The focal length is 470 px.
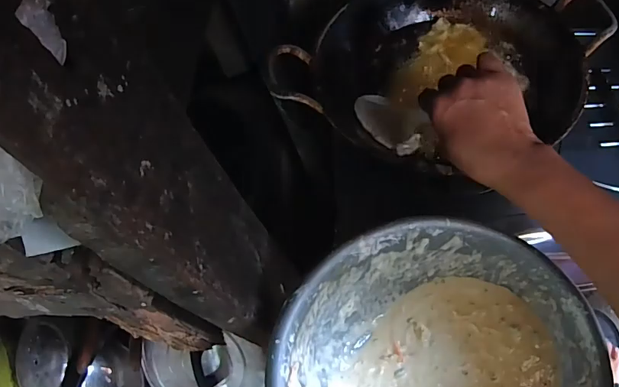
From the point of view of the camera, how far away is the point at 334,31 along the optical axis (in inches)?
19.72

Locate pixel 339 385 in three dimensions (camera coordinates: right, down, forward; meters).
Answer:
(0.020, 0.145, 0.338)

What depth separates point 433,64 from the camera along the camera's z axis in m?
0.53

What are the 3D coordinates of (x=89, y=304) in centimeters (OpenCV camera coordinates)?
(-12.4, 5.7, 23.6)

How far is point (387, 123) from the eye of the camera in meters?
0.48

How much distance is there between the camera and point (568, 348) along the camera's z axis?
31.1 centimetres

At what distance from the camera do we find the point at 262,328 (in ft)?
1.08

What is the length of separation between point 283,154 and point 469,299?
0.39m

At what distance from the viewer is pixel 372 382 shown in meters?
0.34

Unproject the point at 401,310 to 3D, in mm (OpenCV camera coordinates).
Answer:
(74, 95, 371)

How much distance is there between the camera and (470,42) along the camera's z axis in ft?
1.76

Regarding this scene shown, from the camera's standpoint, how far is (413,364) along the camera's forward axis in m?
0.35

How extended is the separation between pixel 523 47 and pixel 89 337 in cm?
63.3

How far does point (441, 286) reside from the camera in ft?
1.22
